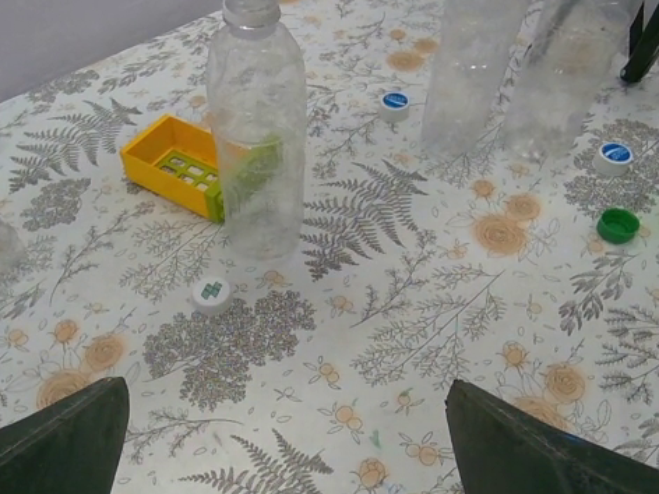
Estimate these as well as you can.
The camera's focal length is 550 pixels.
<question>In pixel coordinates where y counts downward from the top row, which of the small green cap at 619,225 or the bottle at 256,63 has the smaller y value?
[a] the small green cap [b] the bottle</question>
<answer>b</answer>
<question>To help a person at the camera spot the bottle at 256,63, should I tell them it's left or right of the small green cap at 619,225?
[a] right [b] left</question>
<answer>b</answer>
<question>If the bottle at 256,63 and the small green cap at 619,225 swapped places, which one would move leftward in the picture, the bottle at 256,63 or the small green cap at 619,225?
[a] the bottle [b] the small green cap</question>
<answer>b</answer>
